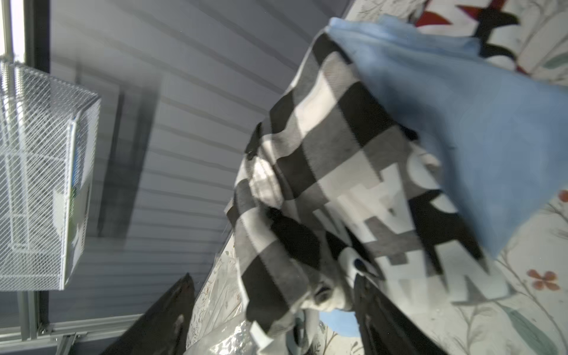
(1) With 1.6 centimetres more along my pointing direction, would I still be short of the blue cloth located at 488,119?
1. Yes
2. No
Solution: 1
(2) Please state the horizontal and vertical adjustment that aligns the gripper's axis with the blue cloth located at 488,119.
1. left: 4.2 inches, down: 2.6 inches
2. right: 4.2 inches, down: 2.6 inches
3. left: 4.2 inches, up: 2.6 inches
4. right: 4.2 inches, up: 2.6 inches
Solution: 4
